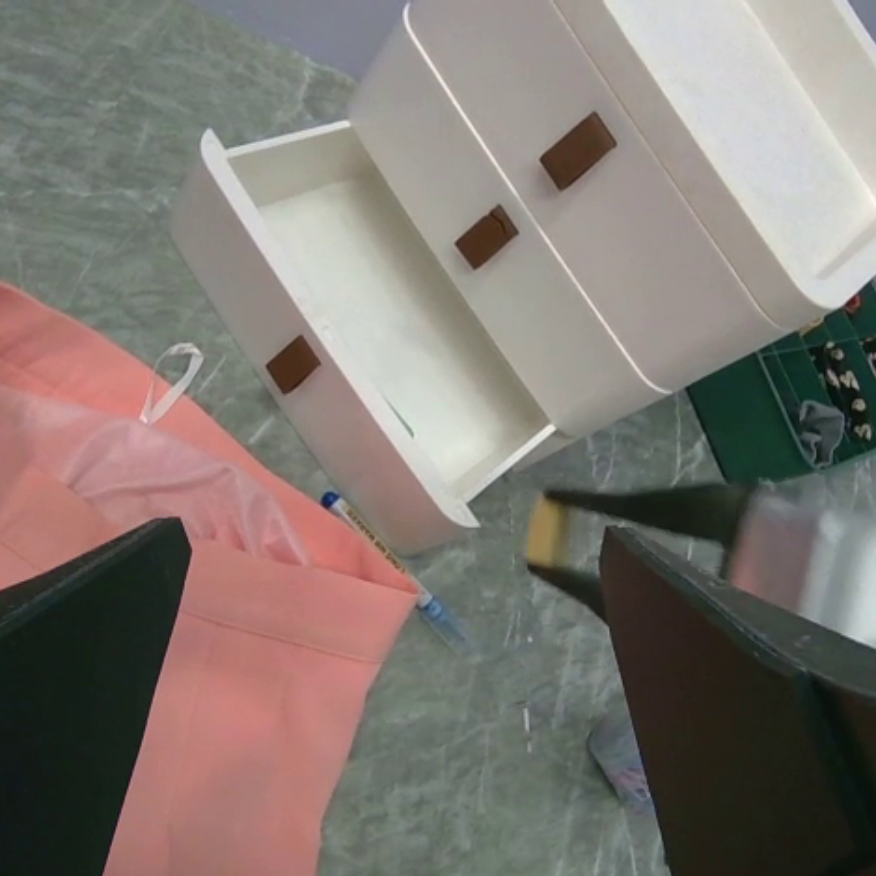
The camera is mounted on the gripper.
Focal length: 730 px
- What would the drawer seen at x=520, y=289 measure tip to tip?
- 25.6 cm
- Depth to the drawer seen at x=520, y=289, please.
- 43.4 cm
